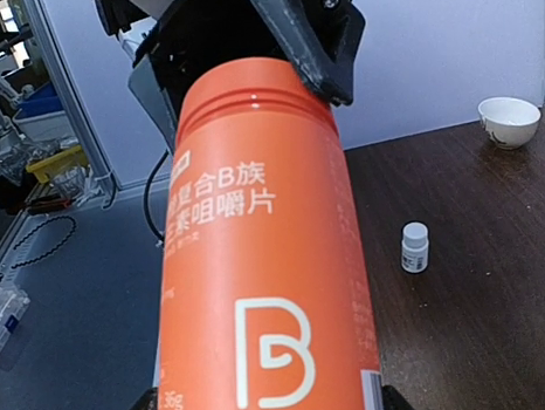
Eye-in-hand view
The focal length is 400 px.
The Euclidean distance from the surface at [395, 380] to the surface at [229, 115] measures 360 mm.
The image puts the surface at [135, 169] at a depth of 784 mm.
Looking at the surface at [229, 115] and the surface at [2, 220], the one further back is the surface at [2, 220].
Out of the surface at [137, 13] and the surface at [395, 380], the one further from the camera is the surface at [137, 13].
